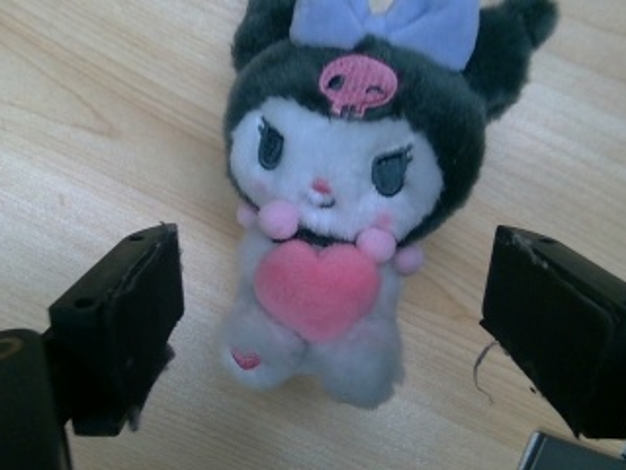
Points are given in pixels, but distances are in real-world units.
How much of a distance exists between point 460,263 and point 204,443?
0.116m

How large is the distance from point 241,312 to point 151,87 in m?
0.085

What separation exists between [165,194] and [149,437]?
0.294 feet

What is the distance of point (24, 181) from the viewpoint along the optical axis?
5.57 inches

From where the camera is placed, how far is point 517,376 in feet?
0.539

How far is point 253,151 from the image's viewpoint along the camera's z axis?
111mm

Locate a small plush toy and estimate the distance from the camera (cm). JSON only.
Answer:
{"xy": [345, 224], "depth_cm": 10.8}

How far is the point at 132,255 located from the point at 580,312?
8.0 cm

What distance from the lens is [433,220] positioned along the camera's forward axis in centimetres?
11.2

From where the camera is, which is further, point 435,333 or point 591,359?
point 435,333

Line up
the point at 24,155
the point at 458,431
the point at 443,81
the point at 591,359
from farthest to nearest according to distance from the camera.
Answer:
the point at 458,431, the point at 24,155, the point at 443,81, the point at 591,359

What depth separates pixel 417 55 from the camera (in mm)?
103

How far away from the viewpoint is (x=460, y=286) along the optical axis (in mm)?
158

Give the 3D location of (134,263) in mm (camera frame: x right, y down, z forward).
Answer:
(-33, 5, 77)

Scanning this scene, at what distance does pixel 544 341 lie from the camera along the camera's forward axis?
0.079 meters

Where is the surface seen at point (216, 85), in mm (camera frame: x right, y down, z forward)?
(-33, -51, 144)

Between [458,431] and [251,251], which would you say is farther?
[458,431]

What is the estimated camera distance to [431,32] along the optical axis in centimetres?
10.3
